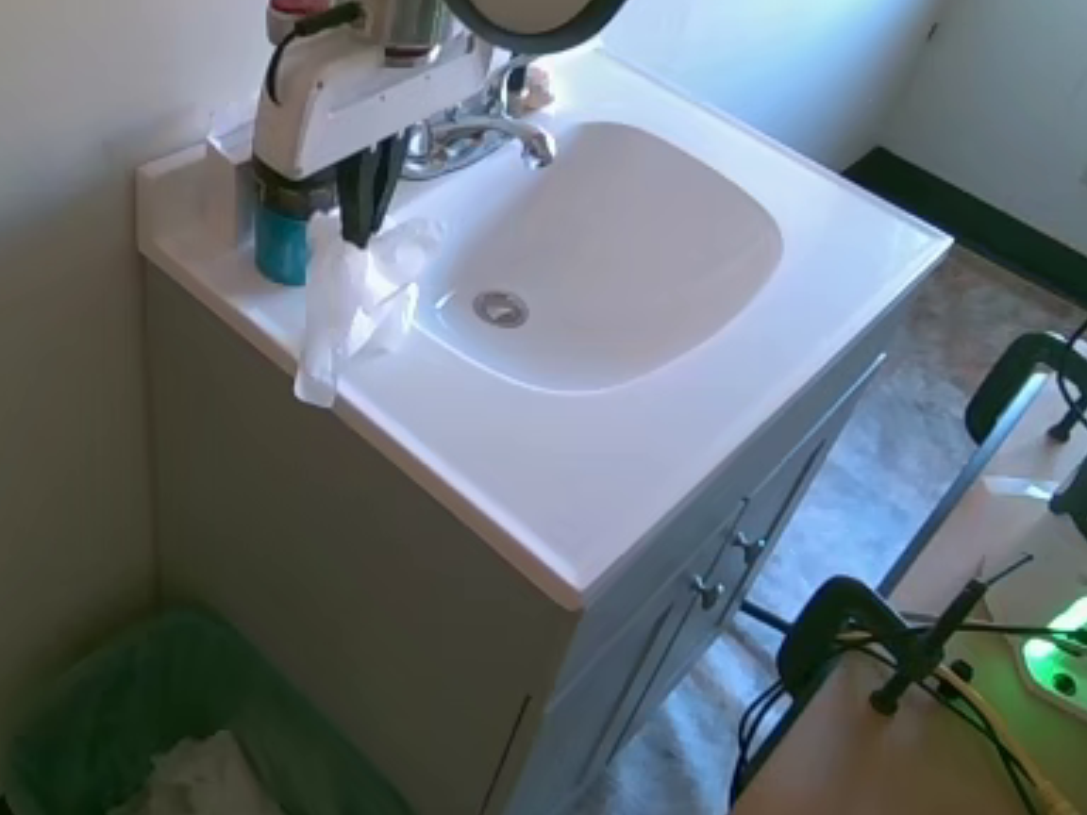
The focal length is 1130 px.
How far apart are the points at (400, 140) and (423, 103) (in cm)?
3.1
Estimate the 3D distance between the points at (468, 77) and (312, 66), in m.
0.161
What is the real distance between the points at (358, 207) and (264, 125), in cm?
12.4
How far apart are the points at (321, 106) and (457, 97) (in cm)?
14.4
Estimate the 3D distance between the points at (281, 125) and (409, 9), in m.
0.099
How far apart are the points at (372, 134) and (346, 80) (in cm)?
5.7
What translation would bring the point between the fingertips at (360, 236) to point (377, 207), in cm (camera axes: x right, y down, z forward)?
1.3, -1.8, -2.4
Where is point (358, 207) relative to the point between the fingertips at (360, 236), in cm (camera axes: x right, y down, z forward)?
0.0, -1.7, -3.3
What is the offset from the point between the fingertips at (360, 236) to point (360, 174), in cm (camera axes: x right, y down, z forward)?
0.3, -3.7, -5.8
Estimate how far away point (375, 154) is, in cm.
74.3
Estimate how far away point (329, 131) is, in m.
0.678
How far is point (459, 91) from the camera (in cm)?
77.0
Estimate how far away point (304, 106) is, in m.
0.646
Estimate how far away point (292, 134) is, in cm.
65.5
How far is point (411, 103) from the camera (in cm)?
73.1
